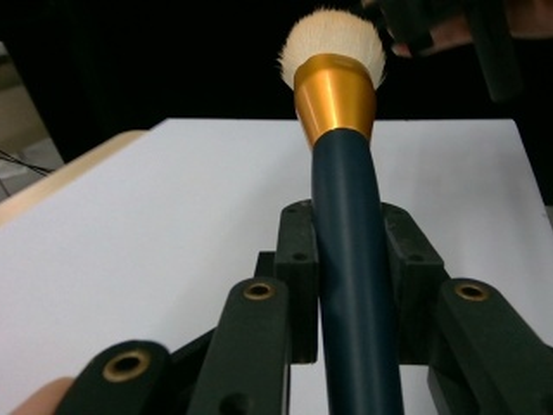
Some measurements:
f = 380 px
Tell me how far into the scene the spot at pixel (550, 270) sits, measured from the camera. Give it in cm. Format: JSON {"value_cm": 23.7}
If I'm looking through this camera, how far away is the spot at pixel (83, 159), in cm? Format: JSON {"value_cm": 58.3}
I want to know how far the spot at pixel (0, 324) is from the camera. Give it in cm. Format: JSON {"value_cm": 28.1}
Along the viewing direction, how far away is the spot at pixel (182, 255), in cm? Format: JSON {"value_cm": 31.7}
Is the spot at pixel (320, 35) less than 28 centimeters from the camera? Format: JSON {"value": true}
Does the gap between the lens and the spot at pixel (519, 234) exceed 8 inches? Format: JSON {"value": true}
